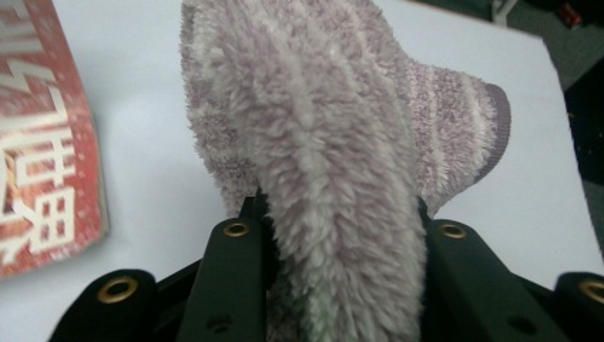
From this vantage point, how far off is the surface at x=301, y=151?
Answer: Approx. 0.069 m
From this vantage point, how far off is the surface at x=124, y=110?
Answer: Approx. 0.222 m
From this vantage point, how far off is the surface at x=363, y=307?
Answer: Approx. 0.061 m
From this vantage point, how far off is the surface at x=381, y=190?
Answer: Approx. 0.069 m
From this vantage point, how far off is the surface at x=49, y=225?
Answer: Approx. 0.168 m
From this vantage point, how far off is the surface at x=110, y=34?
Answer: Approx. 0.258 m
